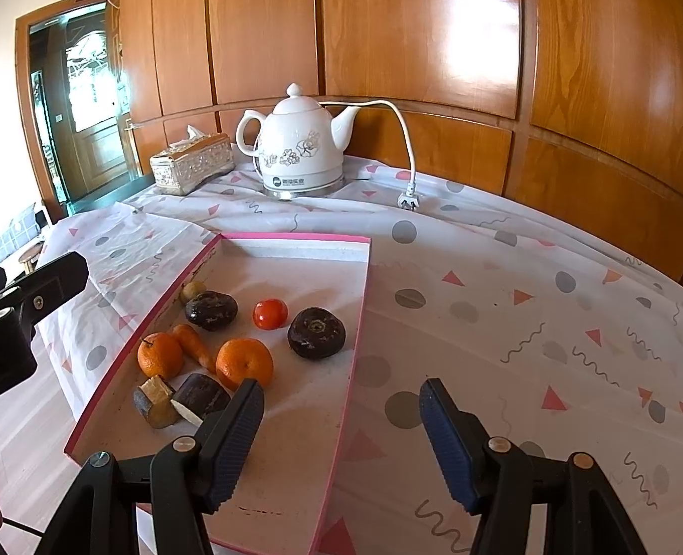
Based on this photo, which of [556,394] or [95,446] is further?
[556,394]

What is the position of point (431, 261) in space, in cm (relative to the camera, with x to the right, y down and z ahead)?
(10.3, -1.9, 34.5)

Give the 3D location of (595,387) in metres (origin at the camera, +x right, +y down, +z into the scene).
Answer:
(0.237, 0.097, 0.201)

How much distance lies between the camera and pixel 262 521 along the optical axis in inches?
5.25

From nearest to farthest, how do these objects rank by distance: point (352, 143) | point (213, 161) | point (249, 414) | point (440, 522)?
point (249, 414) → point (440, 522) → point (352, 143) → point (213, 161)

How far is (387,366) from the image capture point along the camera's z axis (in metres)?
0.231

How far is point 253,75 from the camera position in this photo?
60.6cm

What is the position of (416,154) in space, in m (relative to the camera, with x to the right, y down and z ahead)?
(0.134, -0.223, 0.514)

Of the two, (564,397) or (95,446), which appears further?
(564,397)

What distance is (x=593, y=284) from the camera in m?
0.300

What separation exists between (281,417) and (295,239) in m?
0.204

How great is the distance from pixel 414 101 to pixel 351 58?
0.490ft

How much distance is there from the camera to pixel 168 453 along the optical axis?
2.49 inches

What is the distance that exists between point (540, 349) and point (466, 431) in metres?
0.224

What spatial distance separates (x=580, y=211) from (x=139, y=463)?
56.9cm

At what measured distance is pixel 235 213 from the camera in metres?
0.468

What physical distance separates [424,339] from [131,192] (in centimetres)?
83.6

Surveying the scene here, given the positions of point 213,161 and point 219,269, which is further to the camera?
point 213,161

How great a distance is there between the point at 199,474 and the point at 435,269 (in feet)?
1.025

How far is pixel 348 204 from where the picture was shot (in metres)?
0.428

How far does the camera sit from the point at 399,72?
442 millimetres

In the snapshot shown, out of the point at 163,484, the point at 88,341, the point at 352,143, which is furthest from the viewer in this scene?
the point at 352,143

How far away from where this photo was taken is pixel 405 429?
18.7 cm
